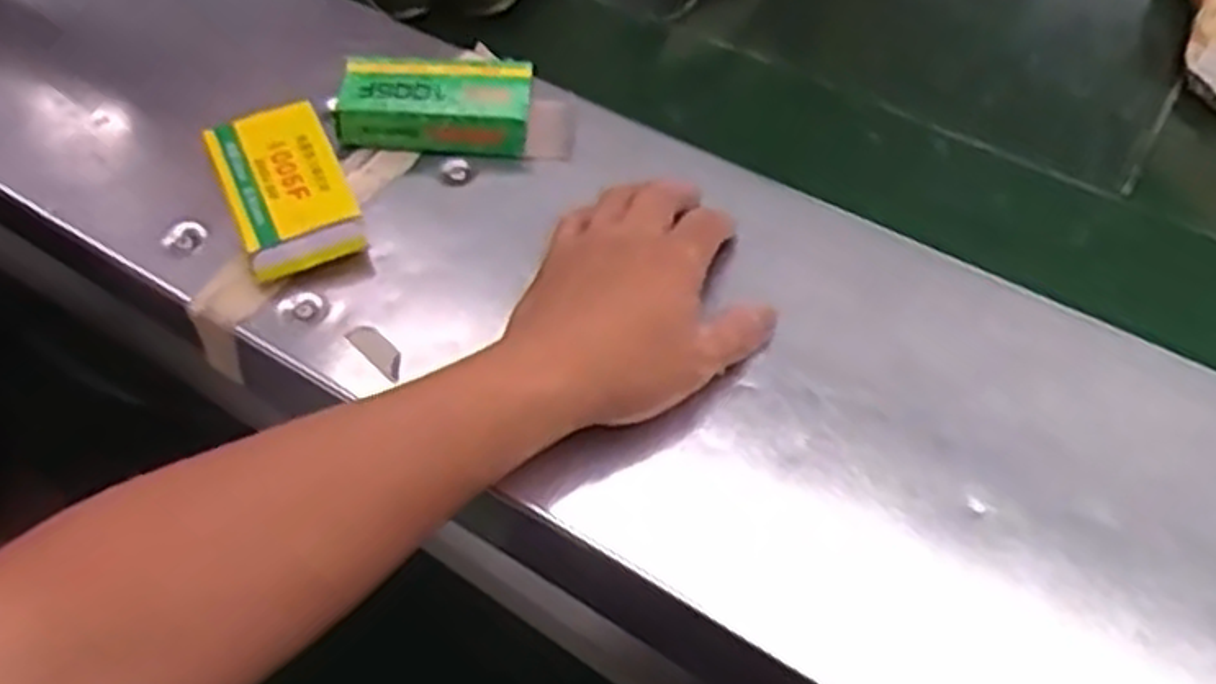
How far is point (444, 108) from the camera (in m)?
0.587
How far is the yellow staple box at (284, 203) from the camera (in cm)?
56.8
